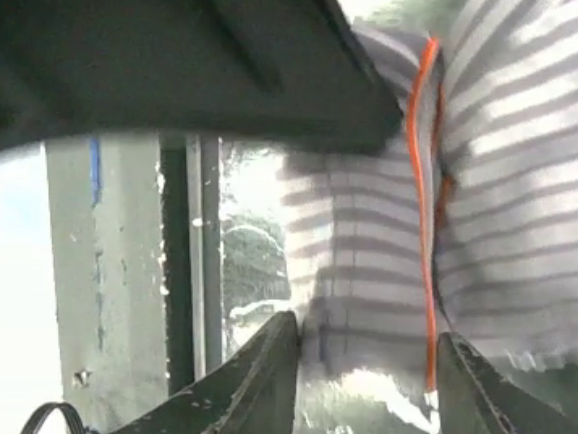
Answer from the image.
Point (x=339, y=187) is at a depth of 159 millimeters.
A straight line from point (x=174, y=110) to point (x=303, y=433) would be 155 millimeters long.
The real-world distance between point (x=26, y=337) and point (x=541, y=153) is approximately 377 millimeters.
